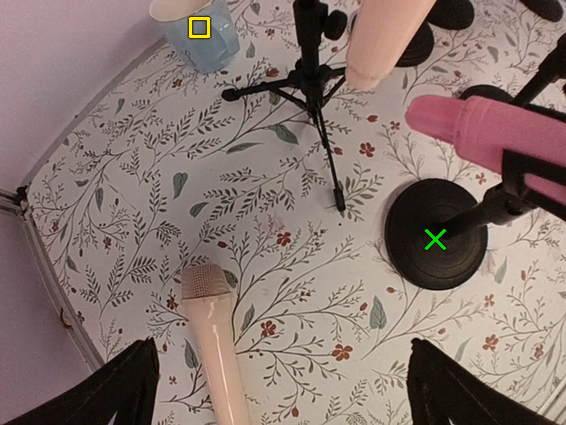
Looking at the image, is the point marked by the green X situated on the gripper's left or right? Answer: right
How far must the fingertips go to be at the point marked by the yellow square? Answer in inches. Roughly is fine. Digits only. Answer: 12
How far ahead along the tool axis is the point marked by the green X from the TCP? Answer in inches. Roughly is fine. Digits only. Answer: 6
